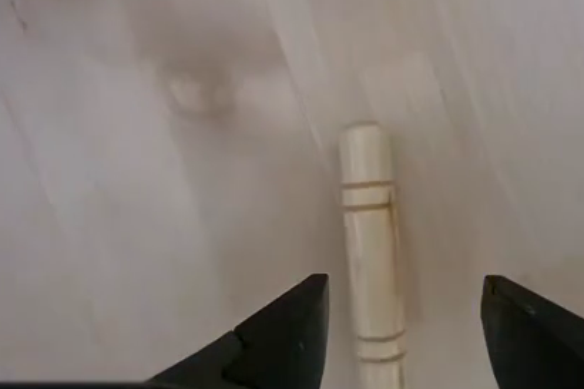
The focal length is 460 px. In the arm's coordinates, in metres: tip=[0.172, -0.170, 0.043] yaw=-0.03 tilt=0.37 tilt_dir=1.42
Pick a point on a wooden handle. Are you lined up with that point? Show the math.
Wooden handle: pixel (368, 193)
Going straight down, the gripper lands at: (385, 272)
Offset right in the picture ≈ -0.006 m
Offset up in the picture ≈ 0.027 m
Picture right, in the arm's axes = (cos(yaw), sin(yaw)) = (cos(-0.03), sin(-0.03)) = (1.000, -0.030)
Picture up, in the arm's axes = (-sin(yaw), cos(yaw)) = (0.030, 1.000)
Move = offset right * picture right + offset up * picture up = -0.006 * (1.000, -0.030) + 0.027 * (0.030, 1.000) = (-0.005, 0.027) m
Goal = tip + move = (0.172, -0.170) + (-0.005, 0.027) = (0.167, -0.143) m
Distance to move = sqrt((-0.005)^2 + 0.027^2) = 0.027 m
Lined up (within 0.02 m)? 0.027 >= 0.02, so no
